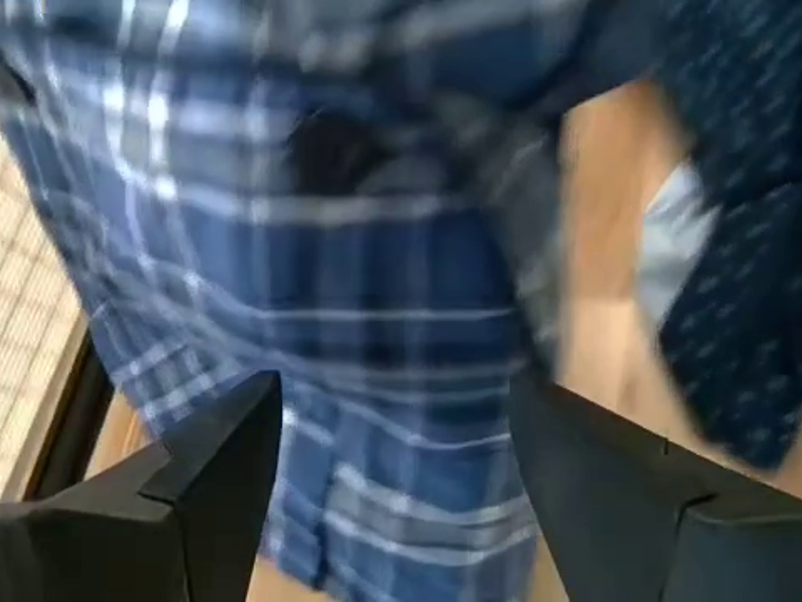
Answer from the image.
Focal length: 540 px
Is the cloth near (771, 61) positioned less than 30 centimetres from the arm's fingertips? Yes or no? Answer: Yes
